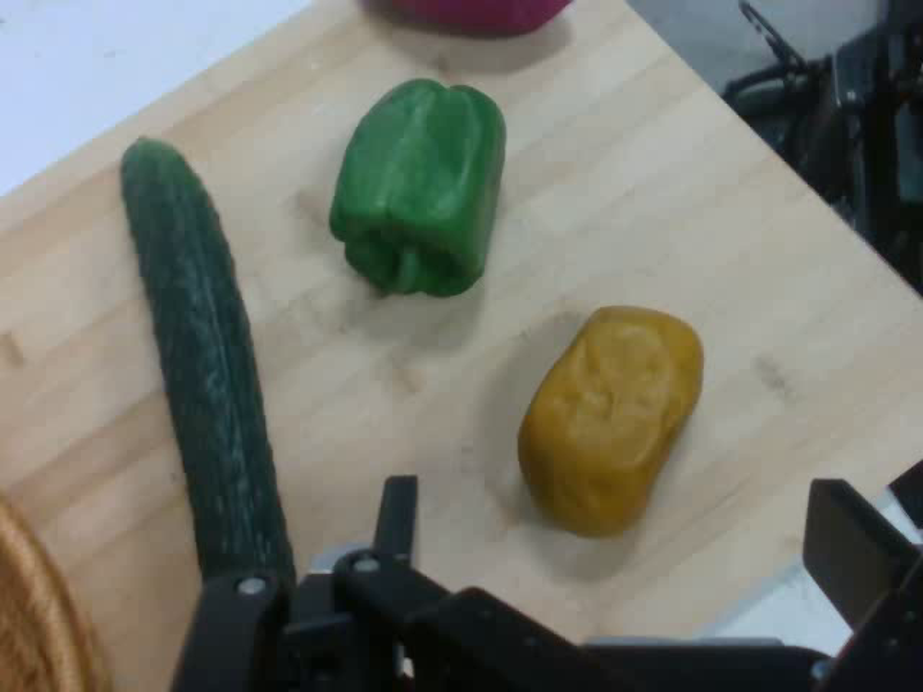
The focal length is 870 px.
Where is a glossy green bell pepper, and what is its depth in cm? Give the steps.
Position in the image: (423, 185)
Edges: (398, 293), (436, 81)
Size in the image = sqrt((436 - 398)^2 + (293 - 81)^2) = 215 px
Actual size ≈ 9.1 cm
Depth = focal length * actual size / size in the image = 870 * 9.1 / 215 = 36.8 cm
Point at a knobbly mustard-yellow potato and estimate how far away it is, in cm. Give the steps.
Position in the image: (613, 418)
Edges: (554, 522), (659, 311)
Size in the image = sqrt((659 - 554)^2 + (522 - 311)^2) = 236 px
Actual size ≈ 9.3 cm
Depth = focal length * actual size / size in the image = 870 * 9.3 / 236 = 34.3 cm
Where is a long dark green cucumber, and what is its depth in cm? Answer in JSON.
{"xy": [202, 375], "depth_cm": 36.3}
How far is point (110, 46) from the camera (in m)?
0.457
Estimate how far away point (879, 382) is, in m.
0.360
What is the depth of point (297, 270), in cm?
40.6
